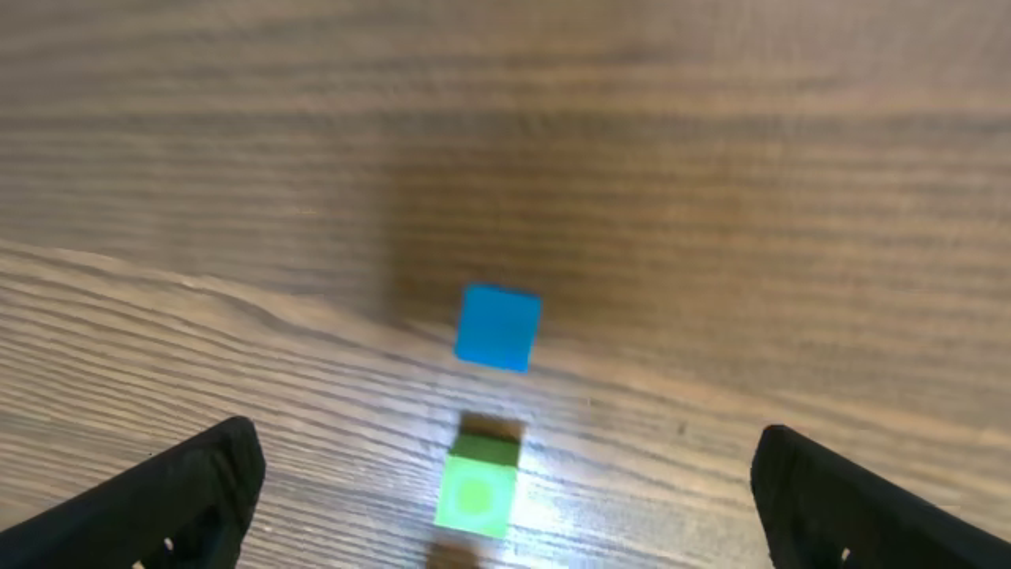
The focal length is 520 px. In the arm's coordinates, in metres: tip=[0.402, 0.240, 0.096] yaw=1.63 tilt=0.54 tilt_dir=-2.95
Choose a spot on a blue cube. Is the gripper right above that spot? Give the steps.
Blue cube: at (498, 329)
Going straight down, the gripper lands at: (526, 377)
Gap right in the image ≈ -0.010 m
Gap up in the image ≈ 0.021 m
Image right, in the arm's axes = (cos(yaw), sin(yaw)) = (cos(1.63), sin(1.63)) = (-0.059, 0.998)
Image up, in the arm's axes = (-sin(yaw), cos(yaw)) = (-0.998, -0.059)
Move = gap right * image right + gap up * image up = -0.010 * (-0.059, 0.998) + 0.021 * (-0.998, -0.059) = (-0.020, -0.011) m
Target = tip + move = (0.402, 0.240) + (-0.020, -0.011) = (0.382, 0.229) m
Length of the move = sqrt((-0.020)^2 + (-0.011)^2) = 0.023 m
Lined up (within 0.02 m)? 0.023 >= 0.02, so no
